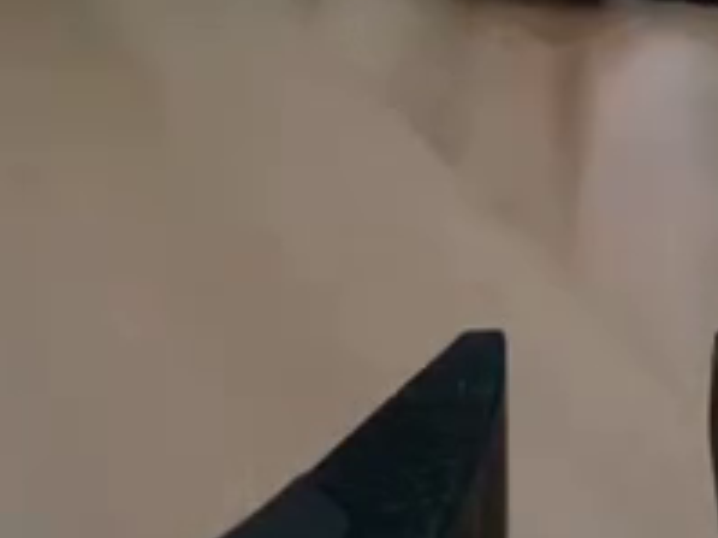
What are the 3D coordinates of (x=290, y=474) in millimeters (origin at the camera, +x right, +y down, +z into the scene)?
(-11, 36, 211)

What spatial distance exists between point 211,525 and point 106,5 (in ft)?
0.634

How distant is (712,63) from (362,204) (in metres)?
0.401

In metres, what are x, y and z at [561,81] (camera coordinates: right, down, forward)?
(0.106, -0.098, 0.596)

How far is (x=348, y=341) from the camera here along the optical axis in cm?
23.8

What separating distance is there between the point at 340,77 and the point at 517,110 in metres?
0.271

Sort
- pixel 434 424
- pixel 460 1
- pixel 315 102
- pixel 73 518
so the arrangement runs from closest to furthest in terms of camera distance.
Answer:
pixel 434 424 → pixel 73 518 → pixel 315 102 → pixel 460 1

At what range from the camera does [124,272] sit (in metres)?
0.253

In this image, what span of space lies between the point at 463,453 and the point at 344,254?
181 millimetres

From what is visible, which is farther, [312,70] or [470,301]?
[312,70]

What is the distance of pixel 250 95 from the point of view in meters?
0.310

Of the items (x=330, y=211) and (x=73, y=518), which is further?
(x=330, y=211)

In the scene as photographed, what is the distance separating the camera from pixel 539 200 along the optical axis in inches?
20.33

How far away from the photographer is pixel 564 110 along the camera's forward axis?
22.63 inches

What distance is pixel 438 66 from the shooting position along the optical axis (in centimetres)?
60.2

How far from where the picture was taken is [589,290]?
47.2cm

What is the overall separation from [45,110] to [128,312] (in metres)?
0.082

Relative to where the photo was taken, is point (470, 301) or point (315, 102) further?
point (315, 102)

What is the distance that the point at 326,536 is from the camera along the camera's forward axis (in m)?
0.069

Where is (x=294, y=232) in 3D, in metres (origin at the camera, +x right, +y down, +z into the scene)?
(-0.014, -0.008, 0.266)

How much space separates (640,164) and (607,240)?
0.205 feet

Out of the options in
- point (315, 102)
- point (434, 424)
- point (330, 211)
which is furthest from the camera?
point (315, 102)

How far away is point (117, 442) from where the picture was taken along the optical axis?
0.217 m
